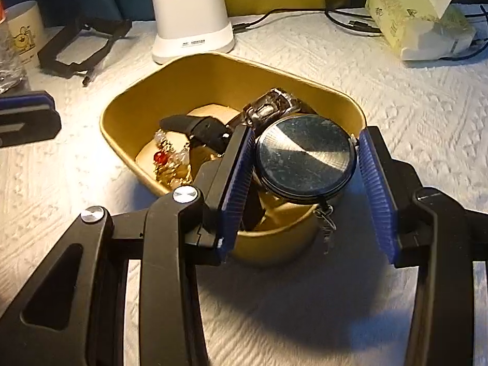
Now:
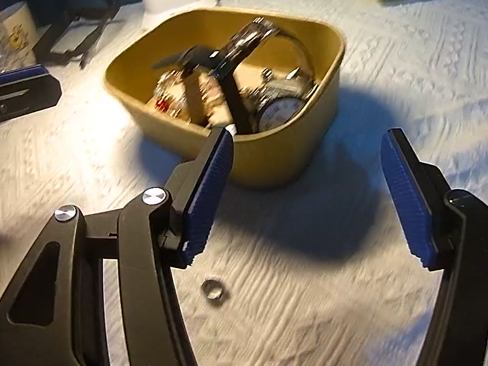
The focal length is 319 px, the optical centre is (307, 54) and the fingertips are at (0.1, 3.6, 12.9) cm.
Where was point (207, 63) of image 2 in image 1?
[218, 144]
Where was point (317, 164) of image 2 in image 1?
[316, 249]
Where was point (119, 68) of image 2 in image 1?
[120, 110]
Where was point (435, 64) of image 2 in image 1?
[455, 144]
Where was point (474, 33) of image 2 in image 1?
out of view
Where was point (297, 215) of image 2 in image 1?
[289, 299]
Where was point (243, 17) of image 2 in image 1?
[260, 72]
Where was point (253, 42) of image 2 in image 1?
[271, 118]
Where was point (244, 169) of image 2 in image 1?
[242, 247]
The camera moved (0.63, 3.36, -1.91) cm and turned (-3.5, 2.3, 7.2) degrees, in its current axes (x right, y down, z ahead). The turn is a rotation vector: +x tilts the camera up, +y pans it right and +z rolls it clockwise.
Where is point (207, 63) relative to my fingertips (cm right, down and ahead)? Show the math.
Same point in image 1: (218, 144)
Lens distortion: small
Without the rotation = (218, 144) rotated by (3.5, -2.3, -7.2) degrees = (216, 135)
Disparity in y = 135 - 63 = 72 px
Pixels from centre = 135 - 54 = 81 px
Depth = (focal length · move down - pixels from centre · move ahead) / disparity = (319 · 3.36 - 81 · (-1.91)) / 72 = (1071.84 - (-154.71)) / 72 = 1226.55 / 72 = 17.0 cm
Right of the camera ≈ -5.5 cm
Down from the camera ≈ 0.5 cm
Offset = (right, down, depth) - fingertips = (-5.5, 0.5, 17.0) - (0.1, 3.6, 12.9) = (-5.6, -3.1, 4.1) cm
If I closed now, would that point be between the fingertips? no
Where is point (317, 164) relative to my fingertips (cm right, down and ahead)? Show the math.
Same point in image 1: (316, 249)
Lens distortion: too large to triangulate
Estimated depth ≈ 18.5 cm
Right of the camera ≈ 0.6 cm
Down from the camera ≈ 6.7 cm
Offset = (right, down, depth) - fingertips = (0.6, 6.7, 18.5) - (0.1, 3.6, 12.9) = (0.5, 3.1, 5.6) cm
If I closed now, would that point be between the fingertips? no
